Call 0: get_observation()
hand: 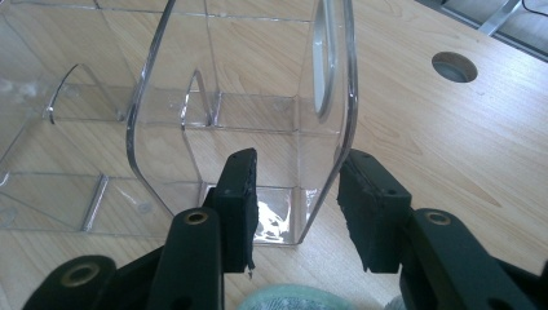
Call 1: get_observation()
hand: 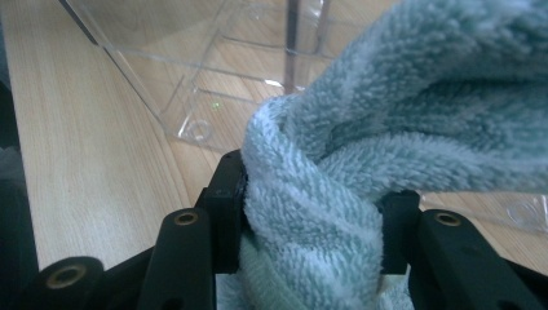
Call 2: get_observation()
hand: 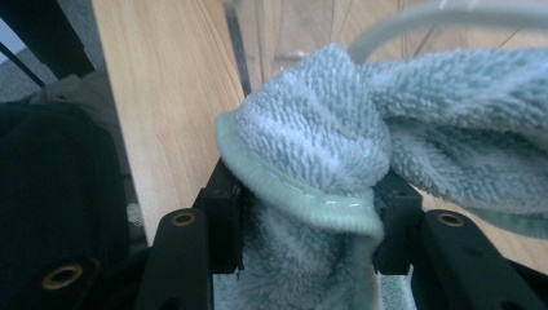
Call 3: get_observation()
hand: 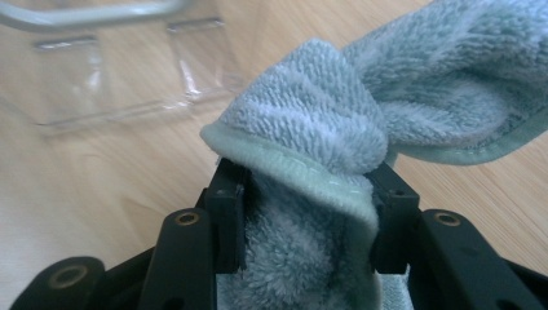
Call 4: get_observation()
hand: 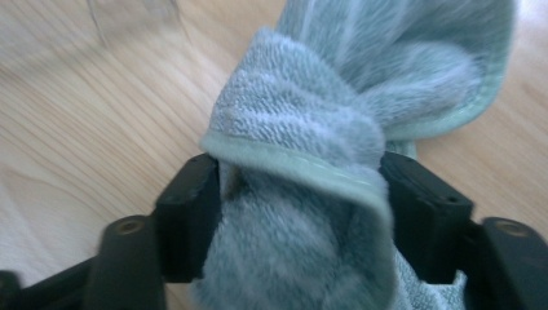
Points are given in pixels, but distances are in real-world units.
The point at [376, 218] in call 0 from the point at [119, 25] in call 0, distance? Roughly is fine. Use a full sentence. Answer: The actual distance between the point at [376, 218] in call 0 and the point at [119, 25] in call 0 is close to 14 inches.
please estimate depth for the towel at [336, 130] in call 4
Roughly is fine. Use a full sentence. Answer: Judging by eye, the towel at [336, 130] in call 4 is 3 inches from the camera.
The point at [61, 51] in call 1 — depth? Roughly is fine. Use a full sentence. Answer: The z-distance from the camera to the point at [61, 51] in call 1 is 9 inches.
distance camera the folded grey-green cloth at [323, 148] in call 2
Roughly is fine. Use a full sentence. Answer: Looking through the camera, the folded grey-green cloth at [323, 148] in call 2 is about 3 inches away.
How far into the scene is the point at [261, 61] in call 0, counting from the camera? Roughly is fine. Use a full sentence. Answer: The picture puts the point at [261, 61] in call 0 at a depth of 12 inches.
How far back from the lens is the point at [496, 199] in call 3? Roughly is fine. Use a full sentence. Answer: Measured from the camera, the point at [496, 199] in call 3 is 9 inches away.
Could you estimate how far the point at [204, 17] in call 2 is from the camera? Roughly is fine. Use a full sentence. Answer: The distance between the lens and the point at [204, 17] in call 2 is 9 inches.
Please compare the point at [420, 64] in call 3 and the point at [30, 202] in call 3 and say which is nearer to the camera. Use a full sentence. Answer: Between the point at [420, 64] in call 3 and the point at [30, 202] in call 3, the one that comes first in depth is the point at [420, 64] in call 3.
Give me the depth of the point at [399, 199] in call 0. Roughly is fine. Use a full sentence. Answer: The point at [399, 199] in call 0 lies at roughly 3 inches from the camera.
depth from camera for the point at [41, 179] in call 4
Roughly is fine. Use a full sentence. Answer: From the lens, the point at [41, 179] in call 4 is about 5 inches away.
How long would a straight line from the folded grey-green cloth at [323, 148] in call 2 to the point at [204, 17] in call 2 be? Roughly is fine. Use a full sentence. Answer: Measured point to point, the folded grey-green cloth at [323, 148] in call 2 and the point at [204, 17] in call 2 are 8 inches apart.
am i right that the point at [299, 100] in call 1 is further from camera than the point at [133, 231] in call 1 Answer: No.
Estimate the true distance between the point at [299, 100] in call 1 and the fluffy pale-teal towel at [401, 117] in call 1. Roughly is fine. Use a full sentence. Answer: The point at [299, 100] in call 1 and the fluffy pale-teal towel at [401, 117] in call 1 are 1 inch apart.
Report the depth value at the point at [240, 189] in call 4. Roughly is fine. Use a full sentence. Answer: The point at [240, 189] in call 4 appears at a camera distance of 3 inches.
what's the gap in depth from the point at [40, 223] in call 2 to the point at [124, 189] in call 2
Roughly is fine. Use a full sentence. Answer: Along the optical axis, the point at [124, 189] in call 2 is offset behind the point at [40, 223] in call 2 by 2 inches.
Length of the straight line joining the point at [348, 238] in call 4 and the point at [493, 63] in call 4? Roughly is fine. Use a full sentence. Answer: In the real scene, the point at [348, 238] in call 4 and the point at [493, 63] in call 4 are separated by 3 inches, point to point.
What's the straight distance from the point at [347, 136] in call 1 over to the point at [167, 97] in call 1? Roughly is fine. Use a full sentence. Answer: The actual distance between the point at [347, 136] in call 1 and the point at [167, 97] in call 1 is close to 7 inches.
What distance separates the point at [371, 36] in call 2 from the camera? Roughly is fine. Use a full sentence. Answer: The point at [371, 36] in call 2 has a depth from the camera of 8 inches.
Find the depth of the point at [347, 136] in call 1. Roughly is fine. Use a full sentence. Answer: The camera sees the point at [347, 136] in call 1 at a depth of 3 inches.
